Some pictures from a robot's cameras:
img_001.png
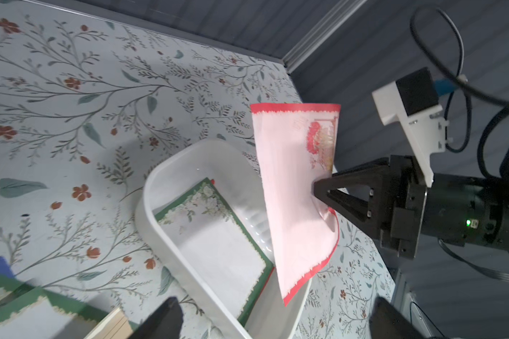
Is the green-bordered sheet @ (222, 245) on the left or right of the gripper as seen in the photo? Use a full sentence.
To center on the green-bordered sheet @ (222, 245), the arm must translate left.
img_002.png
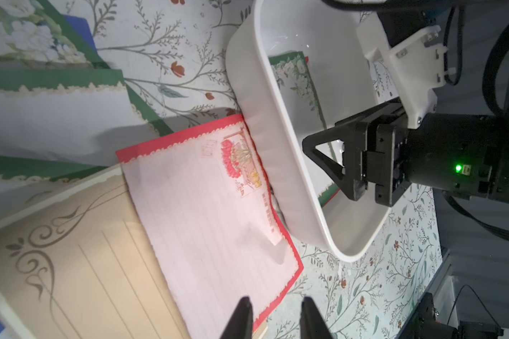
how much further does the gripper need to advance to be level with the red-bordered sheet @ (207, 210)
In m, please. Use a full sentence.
Along the tool axis, the red-bordered sheet @ (207, 210) sits beyond the tool tip by 0.095 metres.
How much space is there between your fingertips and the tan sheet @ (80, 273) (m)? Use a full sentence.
Measured from the fingertips, the tan sheet @ (80, 273) is 0.115 metres away.
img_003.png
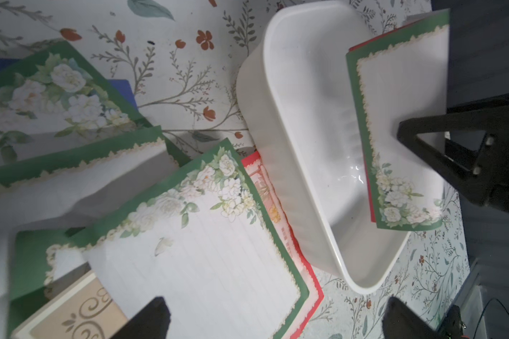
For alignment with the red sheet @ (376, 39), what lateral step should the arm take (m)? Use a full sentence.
Taken left-right from the claw, the red sheet @ (376, 39) is located 0.080 metres to the right.
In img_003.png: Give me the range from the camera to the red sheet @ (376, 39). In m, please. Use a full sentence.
The distance from the camera to the red sheet @ (376, 39) is 0.190 metres.
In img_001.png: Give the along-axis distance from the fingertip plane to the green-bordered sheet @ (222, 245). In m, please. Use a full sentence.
Moving straight along its axis, the tool tip reaches the level of the green-bordered sheet @ (222, 245) after 0.199 metres.
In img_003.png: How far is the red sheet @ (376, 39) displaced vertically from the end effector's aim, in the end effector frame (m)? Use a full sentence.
According to the wrist camera, the red sheet @ (376, 39) sits relative to the claw's center line at 0.090 metres up.
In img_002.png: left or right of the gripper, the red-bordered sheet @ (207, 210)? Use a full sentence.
With respect to the fingers, the red-bordered sheet @ (207, 210) is located on the left.
